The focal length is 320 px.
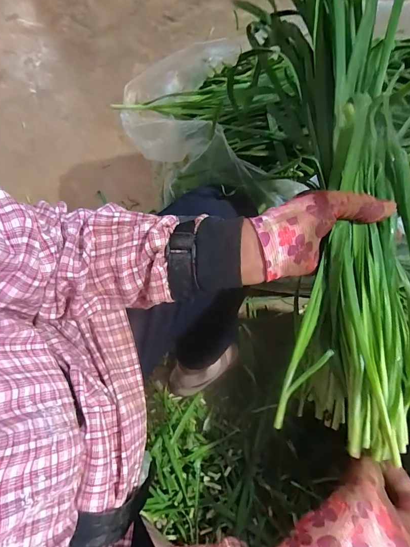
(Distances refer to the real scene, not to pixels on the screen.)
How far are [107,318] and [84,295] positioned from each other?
0.089 m

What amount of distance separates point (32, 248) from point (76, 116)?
1.058 meters

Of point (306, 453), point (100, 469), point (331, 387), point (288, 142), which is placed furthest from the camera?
point (306, 453)

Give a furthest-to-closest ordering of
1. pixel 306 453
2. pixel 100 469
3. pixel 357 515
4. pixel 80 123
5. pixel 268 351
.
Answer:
pixel 80 123
pixel 268 351
pixel 306 453
pixel 100 469
pixel 357 515

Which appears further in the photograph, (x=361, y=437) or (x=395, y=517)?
(x=361, y=437)

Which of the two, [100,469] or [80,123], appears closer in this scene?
[100,469]

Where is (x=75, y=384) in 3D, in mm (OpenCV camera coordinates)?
(-129, 110, 299)

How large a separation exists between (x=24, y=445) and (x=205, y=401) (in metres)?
0.555

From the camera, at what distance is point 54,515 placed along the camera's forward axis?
0.704 feet

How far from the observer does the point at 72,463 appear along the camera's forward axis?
9.07 inches

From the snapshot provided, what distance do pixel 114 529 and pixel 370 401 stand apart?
26.4 cm

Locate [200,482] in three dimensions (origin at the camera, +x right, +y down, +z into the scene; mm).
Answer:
(-11, 410, 604)

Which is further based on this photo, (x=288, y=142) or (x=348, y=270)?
(x=288, y=142)

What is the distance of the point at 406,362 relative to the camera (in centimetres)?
31.0

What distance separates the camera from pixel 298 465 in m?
0.610

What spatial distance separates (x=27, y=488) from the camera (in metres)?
0.187

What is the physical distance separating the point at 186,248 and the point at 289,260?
0.093m

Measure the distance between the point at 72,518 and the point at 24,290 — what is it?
0.184 m

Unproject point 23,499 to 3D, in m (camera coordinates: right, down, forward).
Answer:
(-0.112, 0.139, 0.182)

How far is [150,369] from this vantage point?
2.383ft

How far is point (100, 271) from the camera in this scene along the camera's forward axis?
0.961 ft

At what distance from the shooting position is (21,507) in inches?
7.01

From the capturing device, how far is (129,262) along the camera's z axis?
0.292 meters
